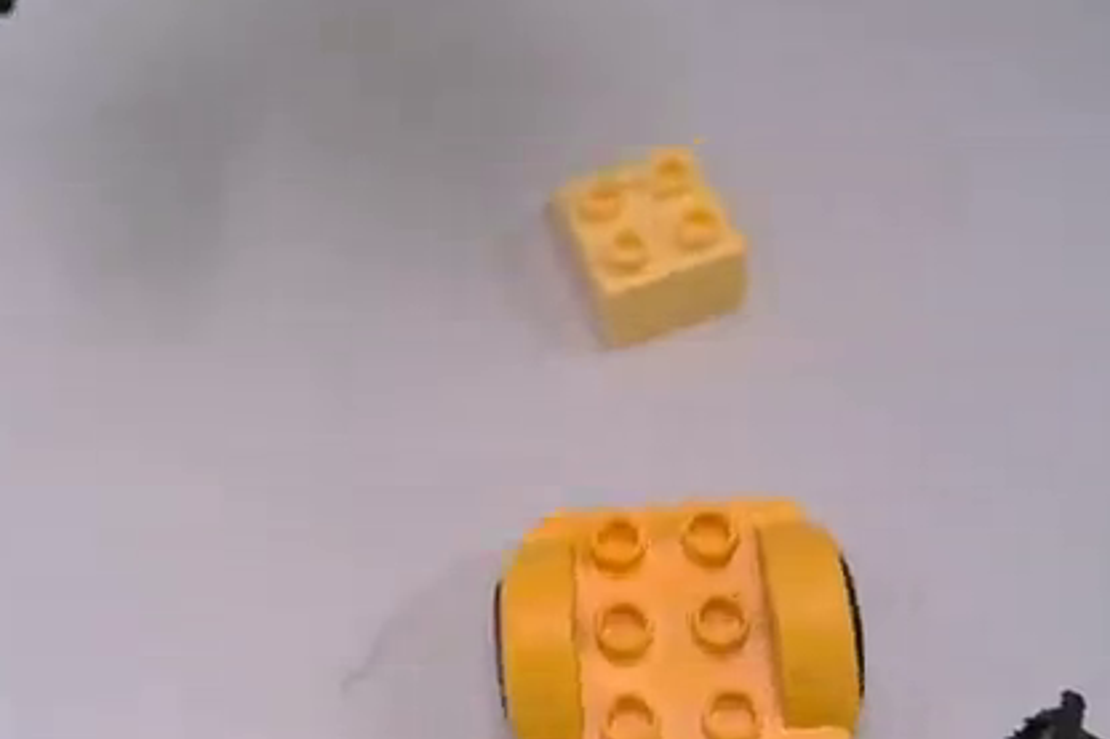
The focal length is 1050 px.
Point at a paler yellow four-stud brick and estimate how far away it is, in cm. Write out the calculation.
Pixel: (660, 254)
Edges: (625, 166), (689, 324)
Apparent span = √((689 - 625)² + (324 - 166)²) = 170 px
Real span ≈ 3.9 cm
Depth = focal length × real span / apparent span = 1050 × 3.9 / 170 = 24.1 cm
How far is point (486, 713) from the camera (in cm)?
19.2
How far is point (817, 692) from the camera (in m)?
0.158
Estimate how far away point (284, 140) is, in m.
0.291
